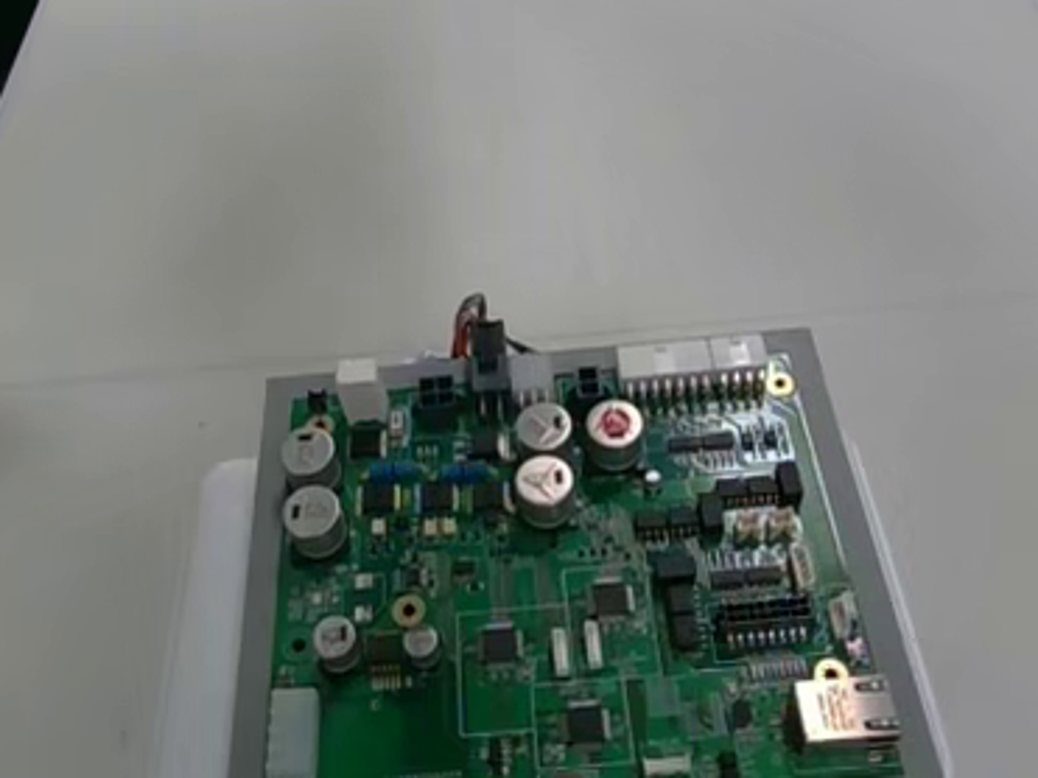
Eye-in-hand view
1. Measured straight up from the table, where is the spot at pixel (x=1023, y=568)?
Roughly 0.0 cm
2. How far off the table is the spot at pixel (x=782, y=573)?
Roughly 14.7 cm
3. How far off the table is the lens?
Roughly 44.9 cm
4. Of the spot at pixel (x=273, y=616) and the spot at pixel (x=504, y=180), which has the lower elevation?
The spot at pixel (x=504, y=180)
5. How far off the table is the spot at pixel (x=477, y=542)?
Roughly 14.4 cm
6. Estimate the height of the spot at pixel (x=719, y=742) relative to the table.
Roughly 14.2 cm
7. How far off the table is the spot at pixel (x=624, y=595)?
Roughly 14.6 cm
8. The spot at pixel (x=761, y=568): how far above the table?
Roughly 14.7 cm
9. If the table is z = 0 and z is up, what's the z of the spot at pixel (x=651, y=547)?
Roughly 14.5 cm
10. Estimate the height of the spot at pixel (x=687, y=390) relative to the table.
Roughly 15.1 cm
